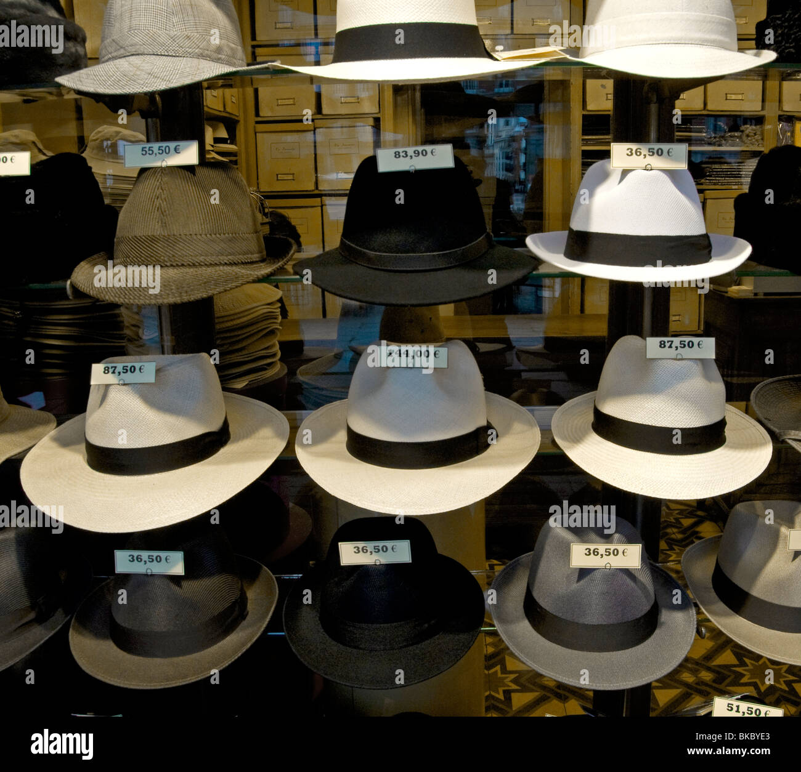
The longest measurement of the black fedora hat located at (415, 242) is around 276mm.
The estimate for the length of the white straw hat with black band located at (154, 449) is 332mm.
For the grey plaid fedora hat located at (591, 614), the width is 266mm.
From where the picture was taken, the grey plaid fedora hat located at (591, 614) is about 1266mm away.
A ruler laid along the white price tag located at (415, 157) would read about 92mm.
